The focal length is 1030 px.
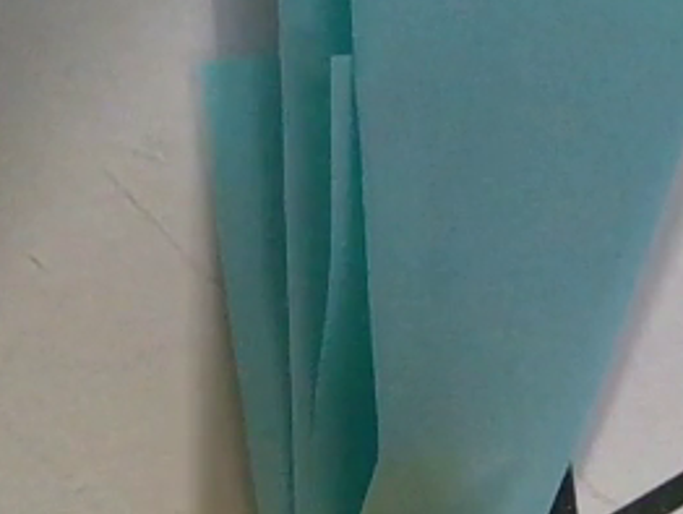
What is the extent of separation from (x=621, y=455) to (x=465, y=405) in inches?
0.95

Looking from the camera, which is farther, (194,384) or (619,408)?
(619,408)

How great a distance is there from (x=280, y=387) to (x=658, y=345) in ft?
0.142

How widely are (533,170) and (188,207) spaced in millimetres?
30

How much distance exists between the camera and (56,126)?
0.229 feet

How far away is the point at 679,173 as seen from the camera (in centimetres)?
10.0

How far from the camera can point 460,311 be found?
0.279ft

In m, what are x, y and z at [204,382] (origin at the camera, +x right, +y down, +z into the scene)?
(-0.010, 0.009, 0.077)

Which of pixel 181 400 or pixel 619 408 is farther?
pixel 619 408

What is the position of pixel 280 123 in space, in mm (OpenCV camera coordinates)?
(-4, -10, 76)

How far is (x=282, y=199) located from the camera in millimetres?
76

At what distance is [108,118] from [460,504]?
0.142ft

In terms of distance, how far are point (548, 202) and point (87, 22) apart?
0.040 metres

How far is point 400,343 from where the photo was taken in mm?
82

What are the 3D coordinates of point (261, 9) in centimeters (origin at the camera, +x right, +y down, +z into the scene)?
(-0.6, -1.8, 7.6)

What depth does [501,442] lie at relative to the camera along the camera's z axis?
3.54 inches

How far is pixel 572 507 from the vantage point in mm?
99

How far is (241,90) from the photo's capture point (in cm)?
7.5

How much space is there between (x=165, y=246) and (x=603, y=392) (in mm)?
47

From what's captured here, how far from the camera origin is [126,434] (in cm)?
7.5
